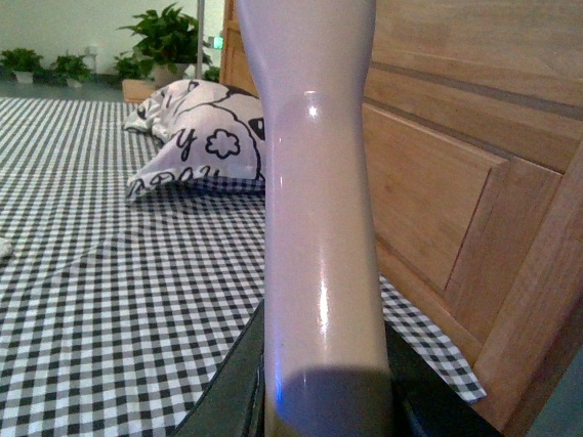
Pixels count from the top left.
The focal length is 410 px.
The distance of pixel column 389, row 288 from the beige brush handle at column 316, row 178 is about 59 centimeters.
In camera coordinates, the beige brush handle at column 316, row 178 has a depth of 9 centimeters.
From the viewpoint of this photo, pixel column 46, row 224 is 68 centimeters away.
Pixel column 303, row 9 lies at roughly 10 centimeters from the camera.
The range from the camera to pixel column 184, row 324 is 51 centimeters.
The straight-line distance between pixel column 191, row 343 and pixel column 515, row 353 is 37 centimeters.
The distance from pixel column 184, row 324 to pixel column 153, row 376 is 9 centimeters.
